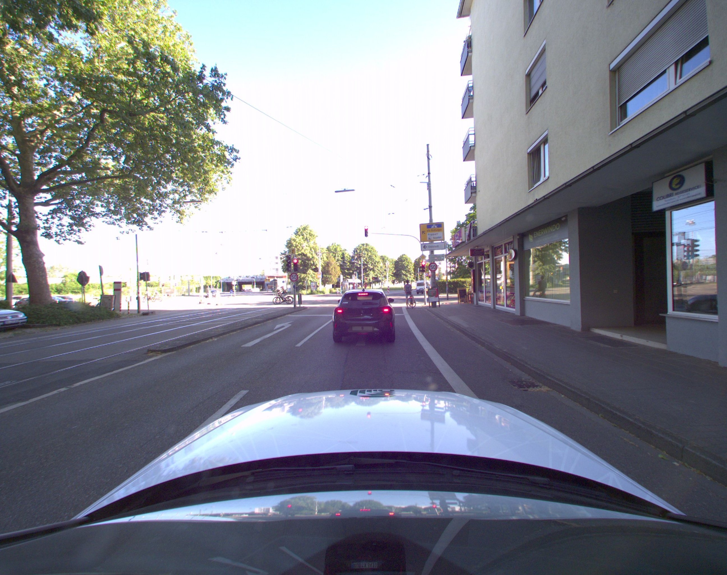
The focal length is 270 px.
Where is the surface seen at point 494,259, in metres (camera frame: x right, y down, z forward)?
(6.27, -1.30, 13.61)

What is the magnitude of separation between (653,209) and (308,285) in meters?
57.8

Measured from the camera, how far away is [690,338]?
14.9 feet

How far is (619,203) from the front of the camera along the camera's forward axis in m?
6.94

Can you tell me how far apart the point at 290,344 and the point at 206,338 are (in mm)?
2655

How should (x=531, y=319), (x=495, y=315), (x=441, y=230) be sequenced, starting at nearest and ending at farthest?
(x=531, y=319) < (x=495, y=315) < (x=441, y=230)

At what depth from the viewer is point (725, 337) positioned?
394cm

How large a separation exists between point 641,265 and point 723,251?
3.78m

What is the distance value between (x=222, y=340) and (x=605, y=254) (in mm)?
10611

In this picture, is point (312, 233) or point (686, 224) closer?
point (686, 224)

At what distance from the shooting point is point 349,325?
23.1 feet

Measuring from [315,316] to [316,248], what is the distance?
4890cm

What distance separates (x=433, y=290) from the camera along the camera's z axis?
38268mm

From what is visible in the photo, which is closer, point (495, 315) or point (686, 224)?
point (686, 224)

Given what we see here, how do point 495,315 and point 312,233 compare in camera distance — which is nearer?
point 495,315

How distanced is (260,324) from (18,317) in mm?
10682

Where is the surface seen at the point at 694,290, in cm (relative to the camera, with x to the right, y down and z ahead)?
(535, 7, 446)

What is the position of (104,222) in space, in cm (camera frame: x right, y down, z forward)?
(-2216, -524, 2283)

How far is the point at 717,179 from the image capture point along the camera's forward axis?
396cm

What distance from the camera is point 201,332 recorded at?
8631 mm

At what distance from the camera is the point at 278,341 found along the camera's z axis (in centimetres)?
764

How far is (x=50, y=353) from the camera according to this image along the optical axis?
6.79m

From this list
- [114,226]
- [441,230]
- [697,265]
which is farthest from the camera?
[114,226]
